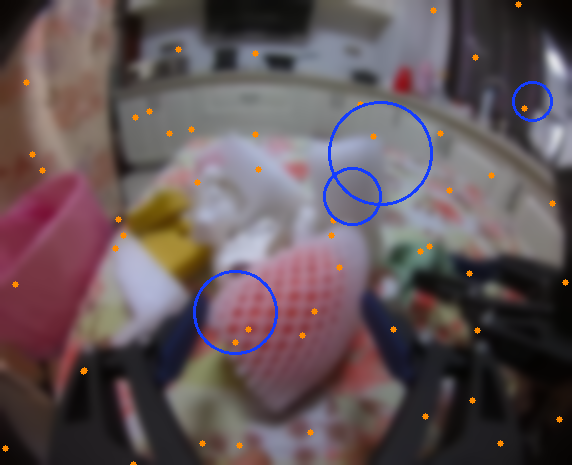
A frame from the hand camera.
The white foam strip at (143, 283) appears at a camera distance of 122 mm.
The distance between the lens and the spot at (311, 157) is 163 mm.
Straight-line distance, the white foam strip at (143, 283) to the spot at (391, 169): 483 mm.
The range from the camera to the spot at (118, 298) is 158 mm.
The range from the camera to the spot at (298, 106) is 1460 mm.
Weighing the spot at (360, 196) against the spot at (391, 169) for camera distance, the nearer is the spot at (360, 196).
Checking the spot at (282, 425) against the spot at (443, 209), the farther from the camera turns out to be the spot at (443, 209).
